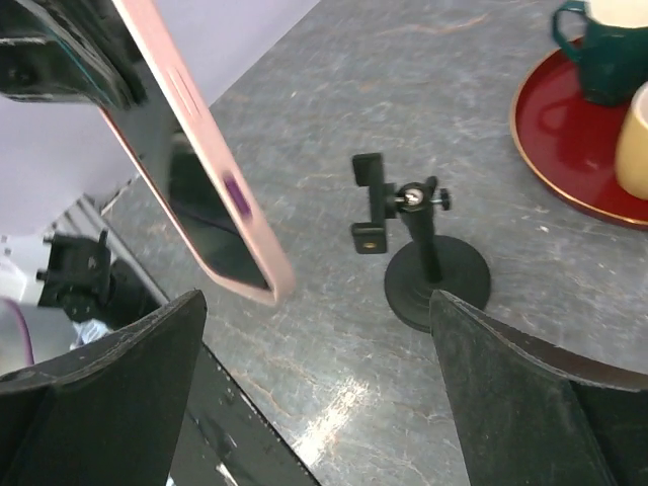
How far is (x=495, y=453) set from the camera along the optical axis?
9.4cm

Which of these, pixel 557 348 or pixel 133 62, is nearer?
pixel 557 348

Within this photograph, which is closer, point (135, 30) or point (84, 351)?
point (84, 351)

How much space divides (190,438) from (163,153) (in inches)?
15.34

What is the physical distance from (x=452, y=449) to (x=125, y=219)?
597mm

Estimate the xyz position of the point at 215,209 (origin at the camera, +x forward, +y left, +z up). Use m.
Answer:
(0.159, 0.043, 0.014)

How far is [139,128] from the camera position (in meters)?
0.165

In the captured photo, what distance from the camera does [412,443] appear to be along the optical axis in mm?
371

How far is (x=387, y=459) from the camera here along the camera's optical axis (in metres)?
0.372

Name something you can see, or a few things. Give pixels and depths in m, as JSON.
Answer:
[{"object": "phone stand", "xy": [424, 244], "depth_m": 0.345}]

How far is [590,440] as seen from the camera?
0.061 m

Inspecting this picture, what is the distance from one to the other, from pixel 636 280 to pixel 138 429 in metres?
0.444

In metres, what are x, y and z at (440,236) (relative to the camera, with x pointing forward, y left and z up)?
(0.453, -0.136, 0.009)

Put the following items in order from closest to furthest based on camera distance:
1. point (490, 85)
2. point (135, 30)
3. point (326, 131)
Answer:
point (135, 30)
point (490, 85)
point (326, 131)

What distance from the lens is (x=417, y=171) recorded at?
1.696ft

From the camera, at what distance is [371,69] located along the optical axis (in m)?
0.644

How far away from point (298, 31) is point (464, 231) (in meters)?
0.547

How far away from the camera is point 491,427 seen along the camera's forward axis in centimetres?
9.7
